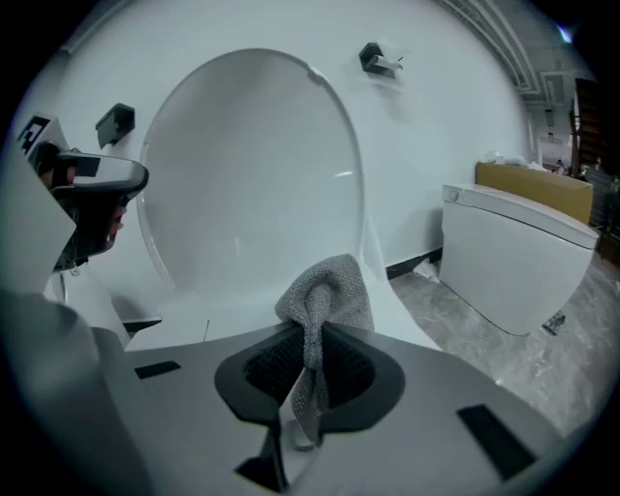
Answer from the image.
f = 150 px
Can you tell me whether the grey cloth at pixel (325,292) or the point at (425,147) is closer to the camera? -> The grey cloth at pixel (325,292)
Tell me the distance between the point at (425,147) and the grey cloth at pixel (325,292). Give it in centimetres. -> 90.6 cm
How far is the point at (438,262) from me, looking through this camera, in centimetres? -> 81.4 cm
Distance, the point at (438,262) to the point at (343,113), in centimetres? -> 107.2 cm
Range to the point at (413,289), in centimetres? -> 68.0 cm
